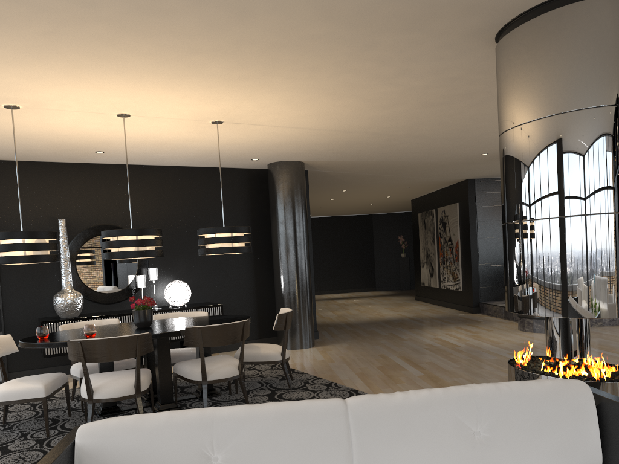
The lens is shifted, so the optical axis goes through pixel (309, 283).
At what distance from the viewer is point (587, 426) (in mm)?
2012

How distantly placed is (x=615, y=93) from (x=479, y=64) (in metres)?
1.36

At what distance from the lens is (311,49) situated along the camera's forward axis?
3.60 meters

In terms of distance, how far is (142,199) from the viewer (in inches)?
289

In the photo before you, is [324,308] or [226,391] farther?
[324,308]

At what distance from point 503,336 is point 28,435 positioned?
20.6 ft

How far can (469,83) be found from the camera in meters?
4.54

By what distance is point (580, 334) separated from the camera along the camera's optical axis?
10.9 ft

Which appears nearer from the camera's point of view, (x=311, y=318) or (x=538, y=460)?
(x=538, y=460)

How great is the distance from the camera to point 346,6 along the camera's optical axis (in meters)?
3.02

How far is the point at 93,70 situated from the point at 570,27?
3.09m

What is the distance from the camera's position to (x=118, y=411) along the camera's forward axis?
4817mm

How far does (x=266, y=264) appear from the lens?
825 cm

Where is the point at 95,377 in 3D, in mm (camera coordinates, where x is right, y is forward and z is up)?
(-1766, 4411, -784)

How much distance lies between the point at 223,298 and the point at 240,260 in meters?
0.63

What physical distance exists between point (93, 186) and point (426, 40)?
5.03 meters

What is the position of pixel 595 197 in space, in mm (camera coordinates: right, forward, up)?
(1607, 2997, 479)

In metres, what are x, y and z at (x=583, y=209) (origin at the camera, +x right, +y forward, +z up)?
(1.55, 3.03, 0.42)

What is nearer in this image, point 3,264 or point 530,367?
point 530,367

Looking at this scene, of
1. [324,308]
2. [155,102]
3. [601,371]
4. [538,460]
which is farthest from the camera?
[324,308]

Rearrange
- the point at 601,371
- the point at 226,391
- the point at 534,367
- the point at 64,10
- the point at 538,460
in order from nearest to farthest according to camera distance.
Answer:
the point at 538,460 < the point at 64,10 < the point at 601,371 < the point at 534,367 < the point at 226,391

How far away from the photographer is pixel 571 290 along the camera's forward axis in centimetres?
310

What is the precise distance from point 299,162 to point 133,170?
2308mm
